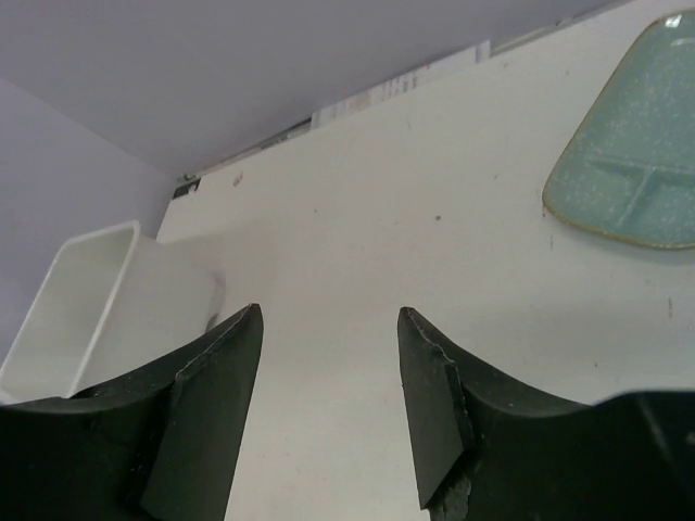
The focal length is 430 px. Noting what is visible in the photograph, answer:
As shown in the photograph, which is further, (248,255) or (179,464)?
(248,255)

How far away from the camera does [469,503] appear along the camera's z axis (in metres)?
0.071

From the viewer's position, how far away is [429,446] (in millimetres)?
94

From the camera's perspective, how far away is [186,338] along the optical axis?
61.2cm

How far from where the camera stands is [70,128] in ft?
2.853

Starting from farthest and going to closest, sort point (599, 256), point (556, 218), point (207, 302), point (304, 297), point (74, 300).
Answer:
point (74, 300) → point (207, 302) → point (304, 297) → point (556, 218) → point (599, 256)

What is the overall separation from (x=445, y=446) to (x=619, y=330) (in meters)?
0.303

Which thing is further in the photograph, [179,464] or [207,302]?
[207,302]

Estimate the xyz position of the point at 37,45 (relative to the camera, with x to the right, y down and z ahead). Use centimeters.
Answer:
(-52.2, -37.3, 70.8)

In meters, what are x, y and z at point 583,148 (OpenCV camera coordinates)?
(0.209, -0.106, 0.374)

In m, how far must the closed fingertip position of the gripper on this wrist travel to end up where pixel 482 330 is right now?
0.272

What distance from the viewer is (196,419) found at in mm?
85

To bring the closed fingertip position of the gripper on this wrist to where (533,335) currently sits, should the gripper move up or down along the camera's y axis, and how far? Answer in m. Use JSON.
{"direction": "down", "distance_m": 0.041}

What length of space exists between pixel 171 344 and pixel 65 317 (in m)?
0.320

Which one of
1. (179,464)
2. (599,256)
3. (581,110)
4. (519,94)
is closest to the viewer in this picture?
(179,464)

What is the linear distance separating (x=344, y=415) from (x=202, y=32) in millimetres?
579

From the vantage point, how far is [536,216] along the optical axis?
0.397m

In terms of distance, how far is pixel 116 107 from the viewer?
2.700ft

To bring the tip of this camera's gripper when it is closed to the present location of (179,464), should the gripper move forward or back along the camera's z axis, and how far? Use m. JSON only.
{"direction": "back", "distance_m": 0.073}

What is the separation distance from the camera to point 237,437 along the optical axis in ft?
0.387

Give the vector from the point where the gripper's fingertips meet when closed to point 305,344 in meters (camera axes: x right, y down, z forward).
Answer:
(-0.045, 0.078, 0.370)

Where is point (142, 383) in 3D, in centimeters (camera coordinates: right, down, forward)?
(-3.8, 2.1, 7.7)

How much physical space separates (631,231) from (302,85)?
54.5cm

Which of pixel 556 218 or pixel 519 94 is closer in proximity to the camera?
pixel 556 218

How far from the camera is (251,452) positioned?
50.4 cm

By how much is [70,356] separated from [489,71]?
0.829 metres

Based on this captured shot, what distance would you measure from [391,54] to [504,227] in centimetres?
34.3
